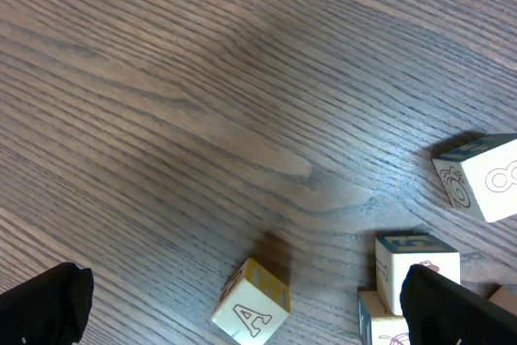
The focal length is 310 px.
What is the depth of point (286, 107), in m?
0.179
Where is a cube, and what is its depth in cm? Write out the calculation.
Position in the image: (489, 171)
Edges: (479, 139), (509, 215)
Size in pixels = √((509 - 479)² + (215 - 139)²) = 82 px
Actual size ≈ 3.9 cm
Depth = focal length · actual size / size in pixels = 310 · 3.9 / 82 = 14.7 cm
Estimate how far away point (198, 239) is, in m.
0.193
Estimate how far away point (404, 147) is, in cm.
17.0
